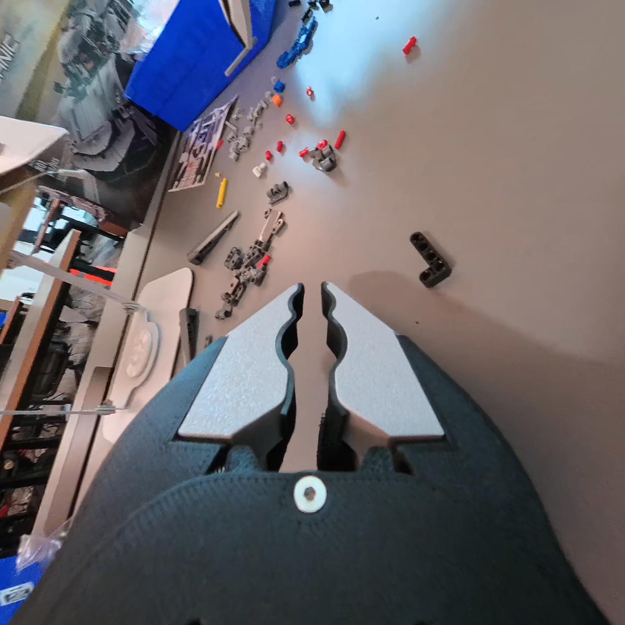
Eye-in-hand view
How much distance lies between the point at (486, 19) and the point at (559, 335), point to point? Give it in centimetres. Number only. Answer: 20.7
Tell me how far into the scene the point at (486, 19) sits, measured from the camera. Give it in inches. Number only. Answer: 6.6
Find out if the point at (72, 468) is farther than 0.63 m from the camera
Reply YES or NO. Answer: NO
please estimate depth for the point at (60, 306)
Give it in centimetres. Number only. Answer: 159.6
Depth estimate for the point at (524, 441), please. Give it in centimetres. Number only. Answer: 10.5
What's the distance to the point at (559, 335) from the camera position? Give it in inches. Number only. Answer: 4.2
